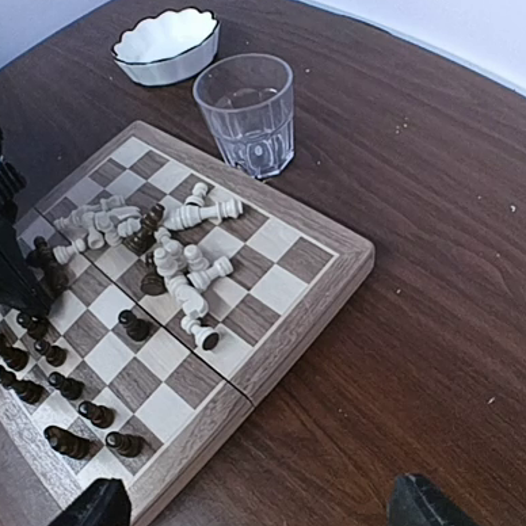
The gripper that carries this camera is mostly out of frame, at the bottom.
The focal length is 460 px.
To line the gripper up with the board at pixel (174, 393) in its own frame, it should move 54 mm to the left and 112 mm down.
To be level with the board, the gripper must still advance 169 mm.
